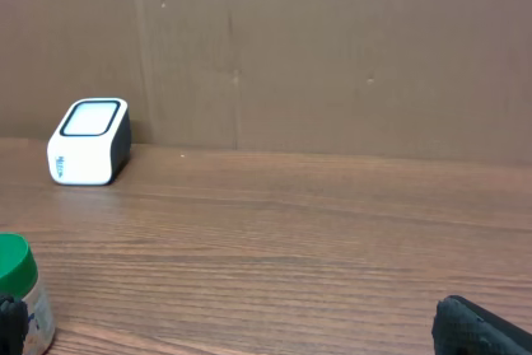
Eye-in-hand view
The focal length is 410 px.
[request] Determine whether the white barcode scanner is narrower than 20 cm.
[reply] Yes
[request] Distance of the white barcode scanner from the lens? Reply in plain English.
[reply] The range from the camera to the white barcode scanner is 54.9 cm.
